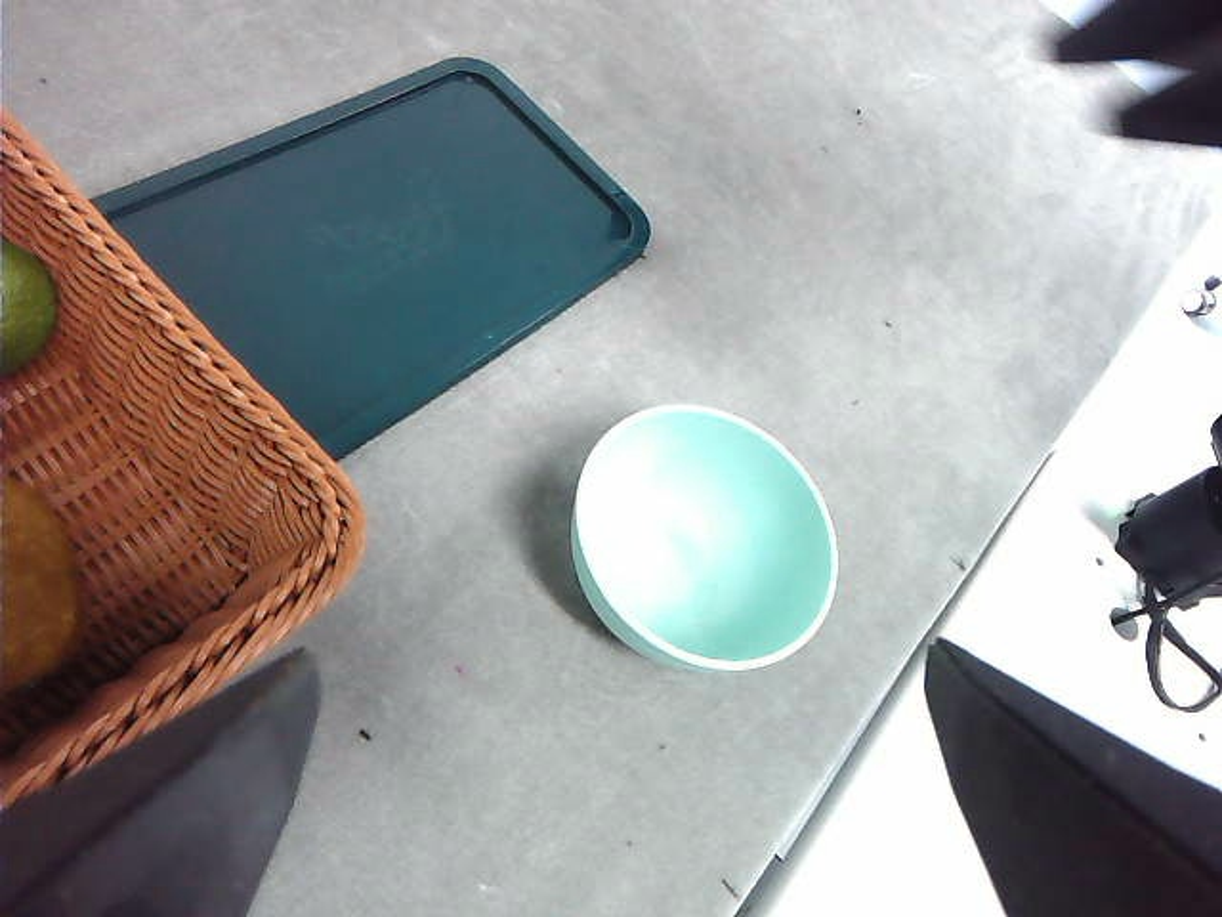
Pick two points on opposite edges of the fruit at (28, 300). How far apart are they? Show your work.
Actual size ≈ 4.0 cm
Edge pixels: (28, 253), (28, 362)
Size in pixels = 362 - 253 = 109 px
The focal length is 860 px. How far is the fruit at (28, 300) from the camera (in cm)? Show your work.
Depth = focal length * actual size / size in pixels = 860 * 4.0 / 109 = 31.6 cm
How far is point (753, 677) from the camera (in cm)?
40.2
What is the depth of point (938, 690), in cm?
11.6
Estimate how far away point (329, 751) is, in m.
0.33
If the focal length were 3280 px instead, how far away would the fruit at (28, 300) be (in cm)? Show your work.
Depth = focal length * actual size / size in pixels = 3280 * 4.0 / 109 = 120.4 cm
